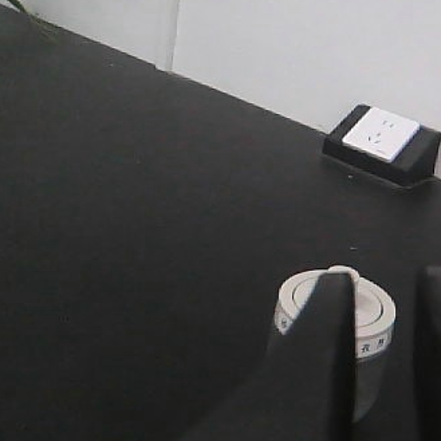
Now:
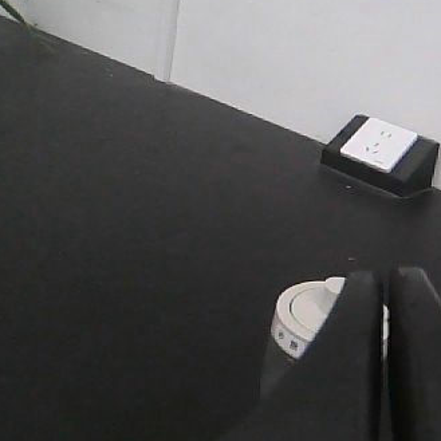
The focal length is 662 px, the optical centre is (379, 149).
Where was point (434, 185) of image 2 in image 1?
[437, 175]
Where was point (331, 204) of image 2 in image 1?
[333, 194]
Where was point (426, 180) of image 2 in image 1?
[429, 169]
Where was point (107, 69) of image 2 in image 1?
[109, 58]
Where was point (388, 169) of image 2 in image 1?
[389, 159]
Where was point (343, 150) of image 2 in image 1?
[345, 140]
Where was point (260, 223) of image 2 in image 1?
[262, 212]
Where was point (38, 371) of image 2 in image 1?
[39, 359]
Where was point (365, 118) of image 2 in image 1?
[367, 108]
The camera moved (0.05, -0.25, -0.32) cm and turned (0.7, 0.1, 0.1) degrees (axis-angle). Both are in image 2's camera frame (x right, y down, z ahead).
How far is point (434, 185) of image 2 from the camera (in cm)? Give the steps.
Same point in image 1: (437, 175)
Lens distortion: small
With the camera's turn undone = (437, 175) rotated by (-0.7, -0.1, -0.1) degrees = (436, 183)
Shift in x = 436 - 434 = 2 px, too small to triangulate
Estimated depth ≈ 99.2 cm
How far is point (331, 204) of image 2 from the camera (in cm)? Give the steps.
Same point in image 1: (333, 194)
Lens distortion: small
With the camera's turn undone = (333, 194) rotated by (-0.7, -0.1, -0.1) degrees = (332, 202)
Shift in y = 202 - 204 = -2 px, too small to triangulate
Estimated depth ≈ 83.8 cm
